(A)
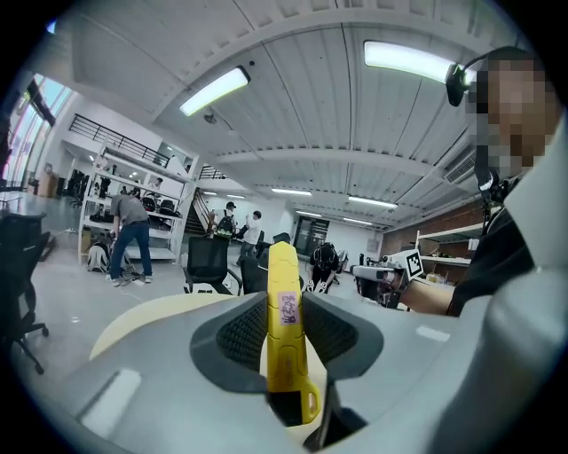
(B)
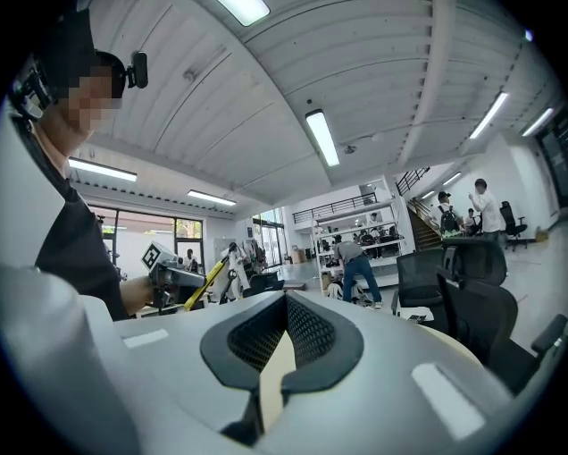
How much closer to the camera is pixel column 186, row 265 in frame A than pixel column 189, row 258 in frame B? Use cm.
110 centimeters
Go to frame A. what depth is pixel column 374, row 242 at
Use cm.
About 476 centimeters
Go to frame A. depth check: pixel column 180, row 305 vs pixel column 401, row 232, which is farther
Pixel column 401, row 232
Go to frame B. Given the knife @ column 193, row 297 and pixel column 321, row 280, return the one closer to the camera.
The knife @ column 193, row 297
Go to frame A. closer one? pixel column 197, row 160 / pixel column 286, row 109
Pixel column 286, row 109
